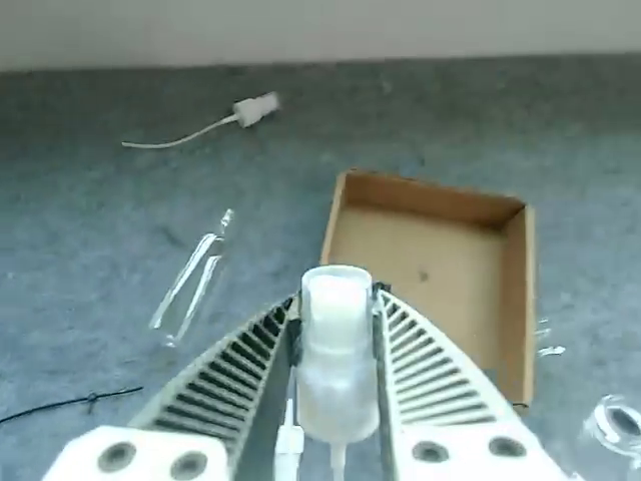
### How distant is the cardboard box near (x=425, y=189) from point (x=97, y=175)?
about 28.1 cm

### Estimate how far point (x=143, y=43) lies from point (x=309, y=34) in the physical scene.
about 15.8 cm

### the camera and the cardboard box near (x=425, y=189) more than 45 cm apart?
no

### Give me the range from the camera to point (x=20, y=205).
about 38.0 cm

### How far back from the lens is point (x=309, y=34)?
about 43.7 cm

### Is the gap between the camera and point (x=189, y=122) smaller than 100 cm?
yes

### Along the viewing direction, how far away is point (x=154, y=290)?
about 35.4 cm

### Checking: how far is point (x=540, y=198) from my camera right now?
about 40.5 cm

